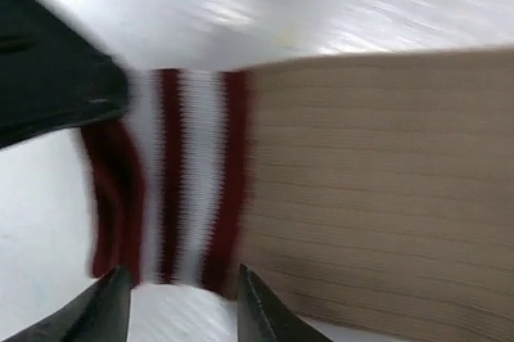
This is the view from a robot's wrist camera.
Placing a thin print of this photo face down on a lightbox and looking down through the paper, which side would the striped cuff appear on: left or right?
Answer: right
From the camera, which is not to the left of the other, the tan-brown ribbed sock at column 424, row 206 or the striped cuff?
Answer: the tan-brown ribbed sock
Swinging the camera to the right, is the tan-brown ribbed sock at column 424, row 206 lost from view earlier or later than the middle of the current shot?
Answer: later
